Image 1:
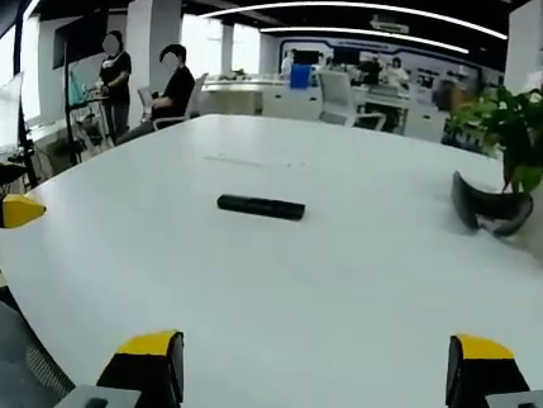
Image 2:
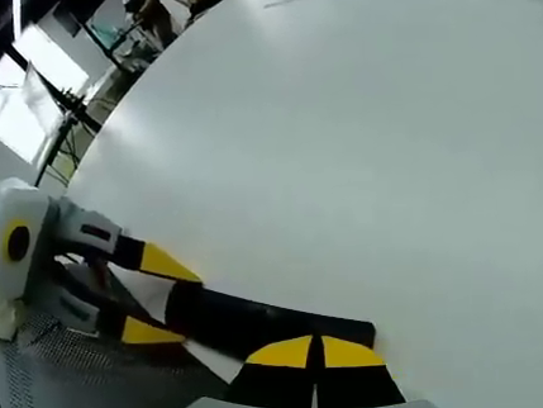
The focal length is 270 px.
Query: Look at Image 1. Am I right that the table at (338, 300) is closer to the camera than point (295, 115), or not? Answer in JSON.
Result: {"estimate": true}
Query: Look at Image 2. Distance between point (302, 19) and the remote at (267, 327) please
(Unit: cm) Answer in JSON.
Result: {"estimate_cm": 42}
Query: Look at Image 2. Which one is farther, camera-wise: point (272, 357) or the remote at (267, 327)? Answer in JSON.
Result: {"estimate": "remote at (267, 327)"}
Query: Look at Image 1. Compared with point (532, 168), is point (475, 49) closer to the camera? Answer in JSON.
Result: {"estimate": false}
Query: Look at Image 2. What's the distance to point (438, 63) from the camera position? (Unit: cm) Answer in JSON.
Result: {"estimate_cm": 18}
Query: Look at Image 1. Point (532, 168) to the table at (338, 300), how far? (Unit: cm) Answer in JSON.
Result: {"estimate_cm": 41}
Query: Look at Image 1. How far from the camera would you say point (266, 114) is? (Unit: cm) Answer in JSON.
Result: {"estimate_cm": 278}
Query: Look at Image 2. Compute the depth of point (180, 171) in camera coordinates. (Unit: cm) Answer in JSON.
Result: {"estimate_cm": 29}
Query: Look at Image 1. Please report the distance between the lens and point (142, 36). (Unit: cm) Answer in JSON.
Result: {"estimate_cm": 277}
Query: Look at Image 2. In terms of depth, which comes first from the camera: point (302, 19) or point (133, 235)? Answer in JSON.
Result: {"estimate": "point (133, 235)"}
